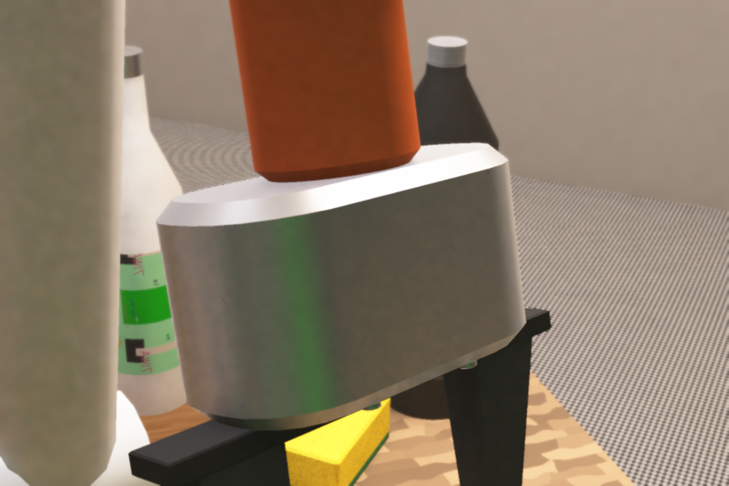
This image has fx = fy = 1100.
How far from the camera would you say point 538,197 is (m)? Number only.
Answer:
3.14
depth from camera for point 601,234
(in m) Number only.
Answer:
2.92
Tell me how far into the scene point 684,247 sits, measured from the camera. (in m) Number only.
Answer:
2.85
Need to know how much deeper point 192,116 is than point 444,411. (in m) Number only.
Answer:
2.74
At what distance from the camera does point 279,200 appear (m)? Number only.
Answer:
0.24
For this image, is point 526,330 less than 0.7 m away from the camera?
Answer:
Yep.
